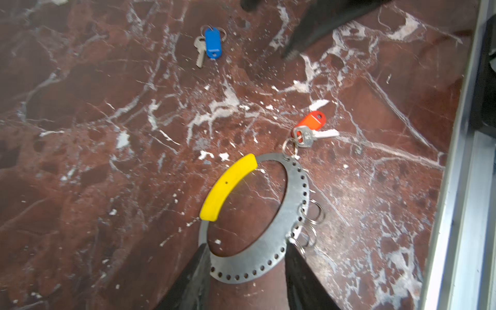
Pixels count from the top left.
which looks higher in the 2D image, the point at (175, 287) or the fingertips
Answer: The fingertips.
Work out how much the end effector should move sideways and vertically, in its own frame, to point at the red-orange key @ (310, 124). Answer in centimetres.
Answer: right 7.9; up 2.4
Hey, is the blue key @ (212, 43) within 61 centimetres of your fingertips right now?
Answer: Yep.
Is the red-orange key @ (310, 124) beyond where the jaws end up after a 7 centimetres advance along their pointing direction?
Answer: Yep.
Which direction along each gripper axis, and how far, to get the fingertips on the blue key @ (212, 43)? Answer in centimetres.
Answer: left 4.6; up 10.9; forward 22.7
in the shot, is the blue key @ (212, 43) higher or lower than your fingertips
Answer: Higher.
